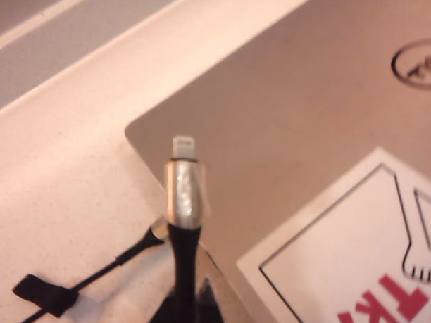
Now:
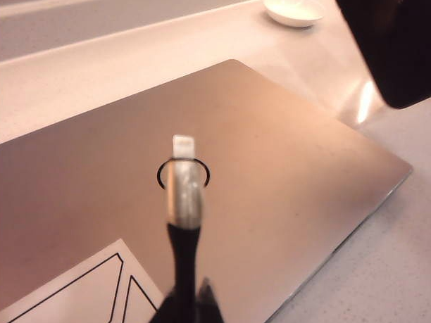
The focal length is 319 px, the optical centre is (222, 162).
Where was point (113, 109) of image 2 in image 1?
[301, 16]
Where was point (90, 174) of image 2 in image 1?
[305, 87]
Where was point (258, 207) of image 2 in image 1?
out of view
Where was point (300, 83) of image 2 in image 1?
out of view
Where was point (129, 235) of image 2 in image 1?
[387, 144]
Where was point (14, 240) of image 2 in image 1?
[252, 163]
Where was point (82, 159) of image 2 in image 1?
[288, 74]
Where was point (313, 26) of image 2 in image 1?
out of view
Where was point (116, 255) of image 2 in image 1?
[380, 167]
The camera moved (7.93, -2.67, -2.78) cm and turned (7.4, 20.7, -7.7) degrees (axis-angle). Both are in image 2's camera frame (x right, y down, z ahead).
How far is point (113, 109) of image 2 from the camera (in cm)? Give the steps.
Match in image 1: (301, 16)
Lens distortion: small
Corrected for the turn = (301, 16) rotated by (-7.4, -20.7, 7.7) degrees = (198, 70)
Disparity in x = 198 - 113 = 85 px
Pixels from centre = 198 - 222 = -24 px
Depth = (focal length · move right - pixels from centre · move ahead) / disparity = (319 · 7.93 - (-24) · (-2.78)) / 85 = (2529.67 - 66.72) / 85 = 2462.95 / 85 = 29.0 cm
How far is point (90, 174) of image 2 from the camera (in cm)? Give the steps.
Match in image 1: (305, 87)
Lens distortion: small
Corrected for the turn = (305, 87) rotated by (-7.4, -20.7, 7.7) degrees = (194, 135)
Disparity in x = 194 - 90 = 104 px
Pixels from centre = 194 - 222 = -28 px
Depth = (focal length · move right - pixels from centre · move ahead) / disparity = (319 · 7.93 - (-28) · (-2.78)) / 104 = (2529.67 - 77.84) / 104 = 2451.83 / 104 = 23.6 cm
